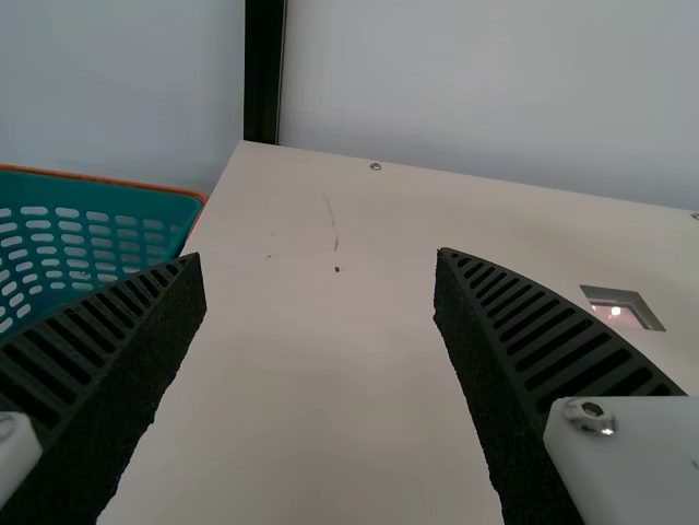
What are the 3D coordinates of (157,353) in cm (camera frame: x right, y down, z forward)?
(-4.7, 2.4, 10.5)

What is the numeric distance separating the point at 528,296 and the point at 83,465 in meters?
0.098

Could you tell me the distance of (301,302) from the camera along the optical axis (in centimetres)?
32.5

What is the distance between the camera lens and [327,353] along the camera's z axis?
0.956 ft

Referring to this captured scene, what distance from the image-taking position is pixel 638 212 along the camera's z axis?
542 millimetres

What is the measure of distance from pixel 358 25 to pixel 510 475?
0.503 m

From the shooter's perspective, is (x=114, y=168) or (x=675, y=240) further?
(x=114, y=168)

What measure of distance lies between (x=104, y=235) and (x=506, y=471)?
55.9 centimetres

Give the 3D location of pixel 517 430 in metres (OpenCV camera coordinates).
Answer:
(0.031, 0.033, 0.079)

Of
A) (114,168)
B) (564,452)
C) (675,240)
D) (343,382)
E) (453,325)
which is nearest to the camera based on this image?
(564,452)

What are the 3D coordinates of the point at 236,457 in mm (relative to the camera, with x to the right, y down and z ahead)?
(-61, 108, 228)

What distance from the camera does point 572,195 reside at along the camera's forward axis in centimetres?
55.2

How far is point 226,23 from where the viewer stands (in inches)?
19.22

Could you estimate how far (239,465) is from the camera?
0.225m

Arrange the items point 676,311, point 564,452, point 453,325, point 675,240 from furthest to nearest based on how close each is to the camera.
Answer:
point 675,240, point 676,311, point 453,325, point 564,452

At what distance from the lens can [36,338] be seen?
0.088 metres

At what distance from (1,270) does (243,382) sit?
1.364 feet

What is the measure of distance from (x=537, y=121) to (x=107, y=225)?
55.8 centimetres

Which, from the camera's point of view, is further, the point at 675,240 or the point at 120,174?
the point at 120,174

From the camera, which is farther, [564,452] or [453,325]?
[453,325]

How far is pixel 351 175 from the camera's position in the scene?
49.5 cm

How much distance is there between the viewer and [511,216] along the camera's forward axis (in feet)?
1.579

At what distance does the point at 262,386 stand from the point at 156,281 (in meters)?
0.167
